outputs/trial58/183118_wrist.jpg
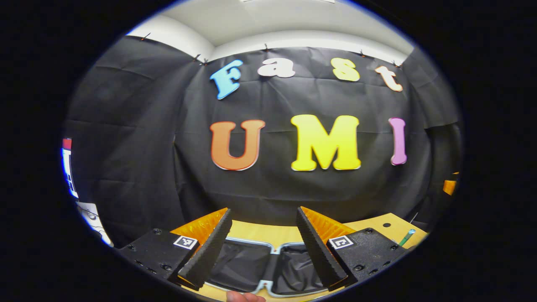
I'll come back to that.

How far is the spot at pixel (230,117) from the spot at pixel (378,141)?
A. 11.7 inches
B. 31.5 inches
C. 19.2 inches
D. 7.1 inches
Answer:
B
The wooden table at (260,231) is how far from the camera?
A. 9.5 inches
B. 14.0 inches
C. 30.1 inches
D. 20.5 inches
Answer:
D
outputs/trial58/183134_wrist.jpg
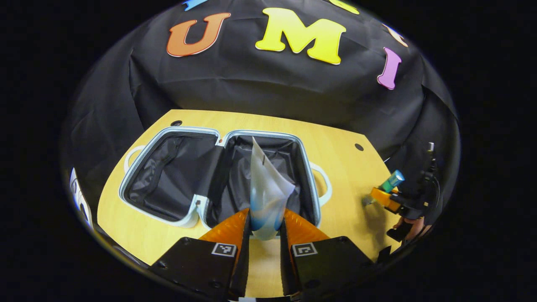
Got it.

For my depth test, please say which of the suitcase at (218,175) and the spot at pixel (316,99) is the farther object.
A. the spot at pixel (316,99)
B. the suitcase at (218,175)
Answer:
A
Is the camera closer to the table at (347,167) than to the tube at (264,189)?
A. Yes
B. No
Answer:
B
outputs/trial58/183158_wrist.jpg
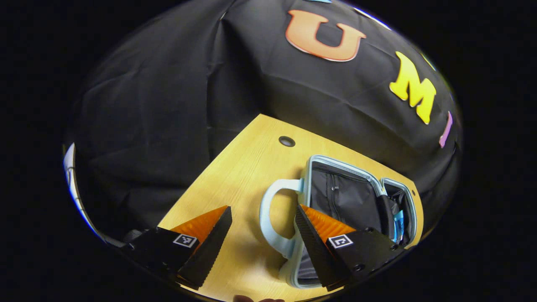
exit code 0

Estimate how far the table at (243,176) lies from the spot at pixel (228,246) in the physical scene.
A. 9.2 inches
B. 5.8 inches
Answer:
B
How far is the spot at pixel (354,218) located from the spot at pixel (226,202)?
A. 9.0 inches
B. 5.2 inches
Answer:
A
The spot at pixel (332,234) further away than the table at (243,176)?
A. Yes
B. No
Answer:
B
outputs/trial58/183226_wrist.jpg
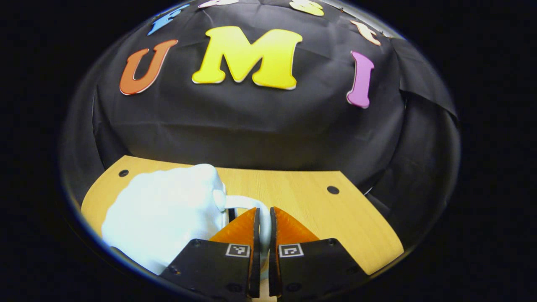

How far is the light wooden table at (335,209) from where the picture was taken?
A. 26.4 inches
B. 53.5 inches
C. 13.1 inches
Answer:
C
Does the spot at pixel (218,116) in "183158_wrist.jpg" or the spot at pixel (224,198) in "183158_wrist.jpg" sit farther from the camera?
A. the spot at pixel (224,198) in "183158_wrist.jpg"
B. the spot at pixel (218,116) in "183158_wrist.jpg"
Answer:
B
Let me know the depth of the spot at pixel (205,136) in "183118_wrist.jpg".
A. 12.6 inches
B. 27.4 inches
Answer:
B
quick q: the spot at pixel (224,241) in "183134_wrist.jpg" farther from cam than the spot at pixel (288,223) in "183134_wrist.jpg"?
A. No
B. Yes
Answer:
A
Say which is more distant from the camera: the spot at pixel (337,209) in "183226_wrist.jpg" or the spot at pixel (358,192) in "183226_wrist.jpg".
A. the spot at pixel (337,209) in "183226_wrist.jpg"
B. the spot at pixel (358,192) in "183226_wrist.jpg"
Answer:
B
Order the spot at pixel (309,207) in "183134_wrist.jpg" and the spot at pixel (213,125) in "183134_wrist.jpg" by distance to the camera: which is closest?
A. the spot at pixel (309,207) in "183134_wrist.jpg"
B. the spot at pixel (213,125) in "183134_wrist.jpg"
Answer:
A
